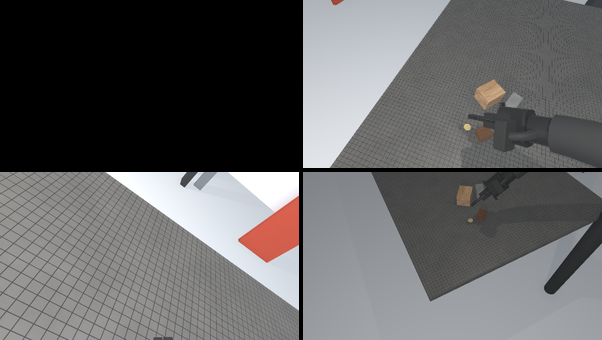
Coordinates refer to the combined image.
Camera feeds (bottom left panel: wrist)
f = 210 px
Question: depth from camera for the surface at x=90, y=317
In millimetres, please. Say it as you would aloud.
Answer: Two hundred twenty-five millimetres

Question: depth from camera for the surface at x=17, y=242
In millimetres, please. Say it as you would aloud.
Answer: Two hundred twenty-six millimetres

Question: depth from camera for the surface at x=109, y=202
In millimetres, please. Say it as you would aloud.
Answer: Three hundred fifty-one millimetres

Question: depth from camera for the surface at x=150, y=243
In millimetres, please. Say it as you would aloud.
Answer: Three hundred fifty-one millimetres

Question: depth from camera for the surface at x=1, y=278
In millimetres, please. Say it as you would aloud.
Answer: One hundred ninety-nine millimetres

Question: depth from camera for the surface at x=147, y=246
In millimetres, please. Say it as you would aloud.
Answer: Three hundred forty-one millimetres

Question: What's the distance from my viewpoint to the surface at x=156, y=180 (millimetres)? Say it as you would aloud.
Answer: Two thousand two hundred sixty-nine millimetres

